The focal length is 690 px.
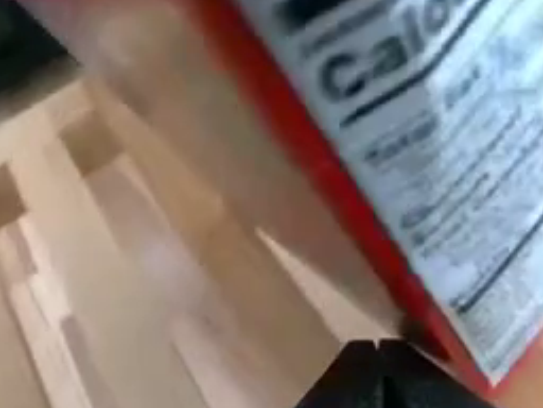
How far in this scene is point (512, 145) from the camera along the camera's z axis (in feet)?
0.252

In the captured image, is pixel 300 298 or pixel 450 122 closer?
pixel 450 122

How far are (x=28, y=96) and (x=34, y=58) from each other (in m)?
0.029

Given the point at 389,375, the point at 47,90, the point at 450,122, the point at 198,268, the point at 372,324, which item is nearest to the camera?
the point at 450,122

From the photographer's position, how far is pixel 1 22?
0.492 m

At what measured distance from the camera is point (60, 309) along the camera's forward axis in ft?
0.495

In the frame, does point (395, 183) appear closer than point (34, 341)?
Yes

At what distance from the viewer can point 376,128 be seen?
63mm

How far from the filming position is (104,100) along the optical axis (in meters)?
0.193

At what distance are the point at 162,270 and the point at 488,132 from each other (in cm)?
9.2

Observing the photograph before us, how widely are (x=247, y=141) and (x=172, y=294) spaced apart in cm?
7.6

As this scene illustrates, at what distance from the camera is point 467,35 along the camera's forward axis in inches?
2.48

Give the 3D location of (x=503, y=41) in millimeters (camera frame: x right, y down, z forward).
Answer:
(23, -16, 67)

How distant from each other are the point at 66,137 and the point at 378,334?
0.348ft

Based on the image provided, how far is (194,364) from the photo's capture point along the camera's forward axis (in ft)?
0.433

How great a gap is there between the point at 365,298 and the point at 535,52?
4.8 cm

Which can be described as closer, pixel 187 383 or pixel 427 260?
pixel 427 260

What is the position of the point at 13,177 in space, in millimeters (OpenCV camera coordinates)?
(-67, -7, 185)

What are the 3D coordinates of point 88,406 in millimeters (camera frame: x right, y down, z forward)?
(-35, 39, 133)

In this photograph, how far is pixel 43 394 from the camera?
0.450ft

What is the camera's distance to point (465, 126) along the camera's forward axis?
0.070 m

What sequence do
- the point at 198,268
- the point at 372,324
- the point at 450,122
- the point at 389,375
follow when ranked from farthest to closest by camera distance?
the point at 198,268 > the point at 372,324 > the point at 389,375 > the point at 450,122
